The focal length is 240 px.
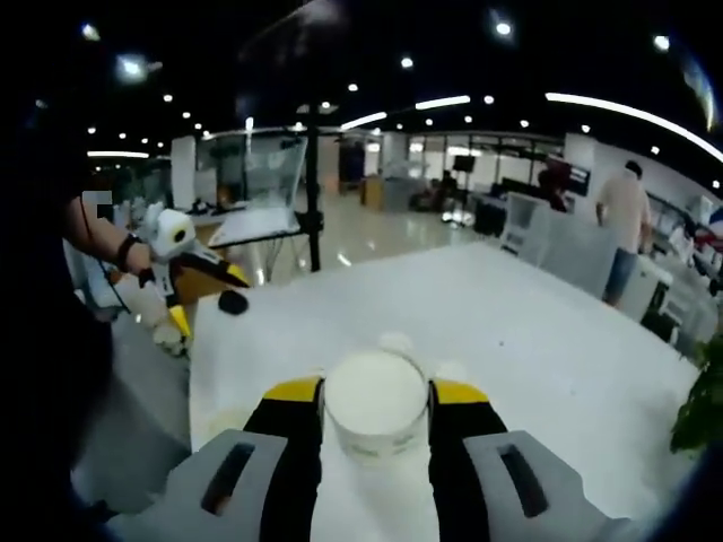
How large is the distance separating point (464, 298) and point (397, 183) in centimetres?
503.5

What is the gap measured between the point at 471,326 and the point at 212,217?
6.256 ft

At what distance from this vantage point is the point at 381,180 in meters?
5.09

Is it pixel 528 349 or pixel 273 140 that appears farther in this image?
pixel 273 140

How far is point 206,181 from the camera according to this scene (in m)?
4.83

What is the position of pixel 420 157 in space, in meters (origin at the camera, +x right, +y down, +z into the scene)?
(1.131, -2.857, 5.240)

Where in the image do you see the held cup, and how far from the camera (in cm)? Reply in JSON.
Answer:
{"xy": [375, 407], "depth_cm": 10.1}

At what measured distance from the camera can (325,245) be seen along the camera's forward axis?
3348 mm

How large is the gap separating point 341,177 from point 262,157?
2171mm

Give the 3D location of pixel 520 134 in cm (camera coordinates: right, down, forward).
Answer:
(335.2, -322.9, 404.5)

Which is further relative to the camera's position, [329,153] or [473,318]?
[329,153]

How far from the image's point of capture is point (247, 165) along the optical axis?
5110 mm

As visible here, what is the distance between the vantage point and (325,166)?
5.61 m

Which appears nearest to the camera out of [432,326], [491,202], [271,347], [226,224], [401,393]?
[401,393]

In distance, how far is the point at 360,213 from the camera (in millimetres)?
5138

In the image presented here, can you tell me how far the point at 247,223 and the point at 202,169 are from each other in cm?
625.0

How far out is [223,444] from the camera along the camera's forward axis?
4.7cm

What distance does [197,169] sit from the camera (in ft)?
15.00
